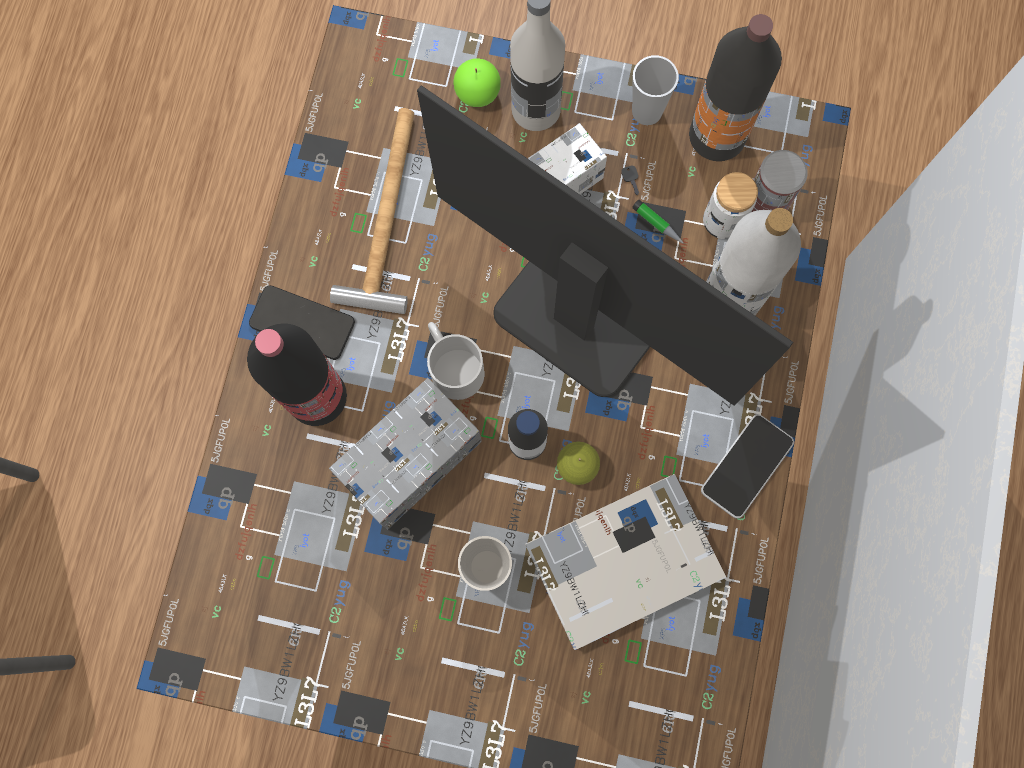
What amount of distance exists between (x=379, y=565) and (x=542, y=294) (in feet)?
1.498

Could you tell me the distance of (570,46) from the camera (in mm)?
2395

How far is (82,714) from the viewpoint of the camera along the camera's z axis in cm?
209.4

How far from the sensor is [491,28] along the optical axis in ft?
7.893

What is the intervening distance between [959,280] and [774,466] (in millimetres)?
368

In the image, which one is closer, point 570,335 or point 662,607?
point 662,607

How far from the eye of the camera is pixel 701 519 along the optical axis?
1541mm

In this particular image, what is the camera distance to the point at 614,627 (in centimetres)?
148.8

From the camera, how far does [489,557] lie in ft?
5.013

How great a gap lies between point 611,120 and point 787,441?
0.557 metres

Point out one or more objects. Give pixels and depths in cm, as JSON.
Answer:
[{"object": "phone", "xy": [306, 316], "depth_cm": 160.3}, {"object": "monitor", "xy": [590, 273], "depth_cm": 132.9}]

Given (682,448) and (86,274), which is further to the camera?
(86,274)

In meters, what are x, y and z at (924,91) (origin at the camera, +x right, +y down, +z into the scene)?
(0.895, -0.634, 2.363)

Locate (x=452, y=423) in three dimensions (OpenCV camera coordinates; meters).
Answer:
(-0.081, 0.054, 1.484)

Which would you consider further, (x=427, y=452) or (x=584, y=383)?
(x=584, y=383)

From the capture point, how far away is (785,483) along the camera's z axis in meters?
1.551

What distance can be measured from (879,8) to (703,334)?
1.456 metres

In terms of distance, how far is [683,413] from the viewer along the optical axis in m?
1.574
